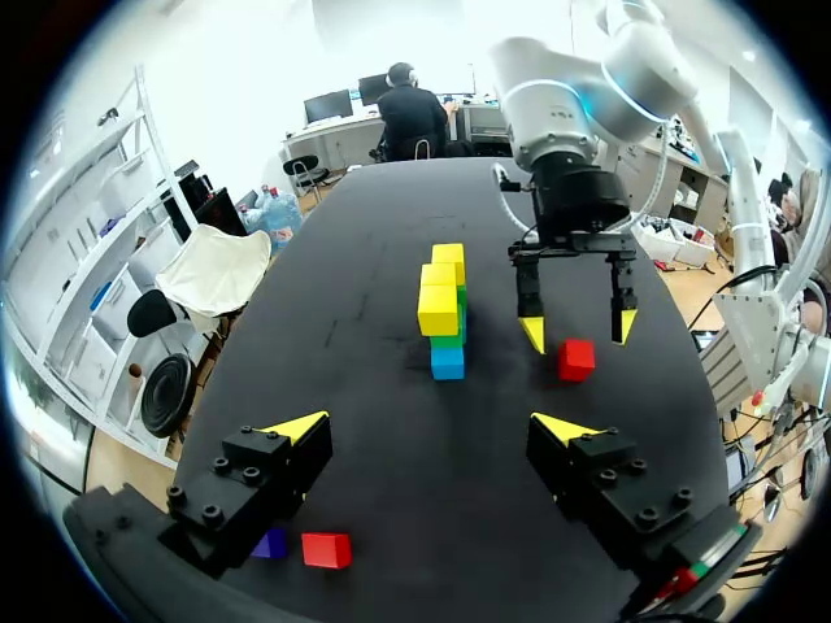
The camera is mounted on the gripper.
Which half of a mirrored copy of this photo contains the red cube at x=575, y=351, right or left?

Left

Starting at the yellow cube at x=436, y=299 in the picture, which direction, right or left, leads horizontally to the red cube at x=575, y=351?

Right

